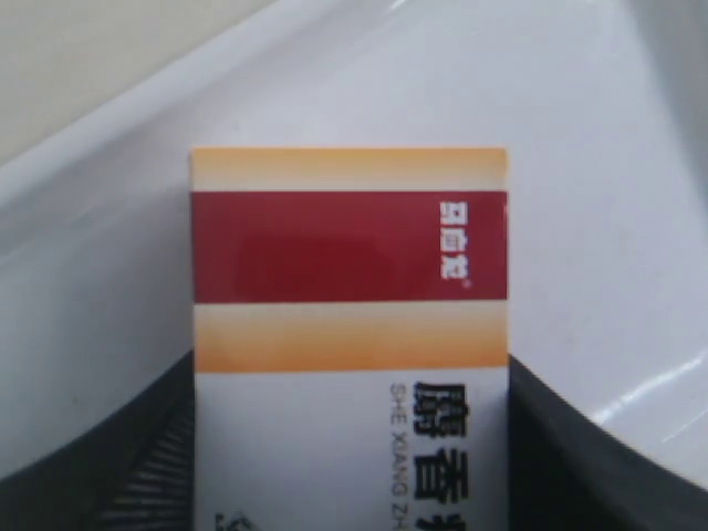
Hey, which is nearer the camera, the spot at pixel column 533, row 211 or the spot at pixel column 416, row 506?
spot at pixel column 416, row 506

